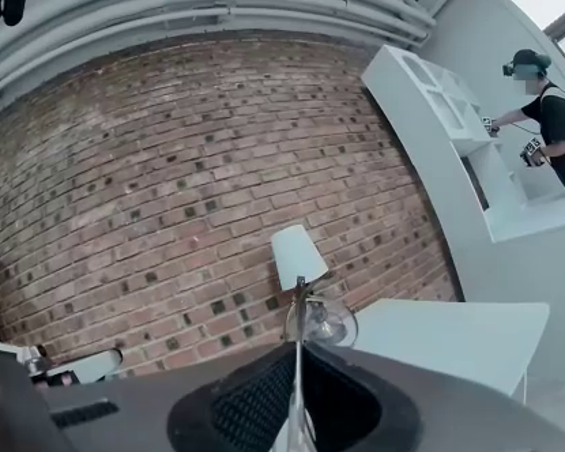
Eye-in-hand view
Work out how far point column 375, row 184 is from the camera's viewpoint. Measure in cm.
Its depth is about 92 cm.
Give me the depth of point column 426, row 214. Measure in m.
I'd estimate 0.96 m.
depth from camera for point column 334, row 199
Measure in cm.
85 cm or so.
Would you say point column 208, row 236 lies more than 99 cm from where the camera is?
No.
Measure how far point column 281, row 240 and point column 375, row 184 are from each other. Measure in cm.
Roughly 60 cm in a straight line.
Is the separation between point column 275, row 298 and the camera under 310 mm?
No.
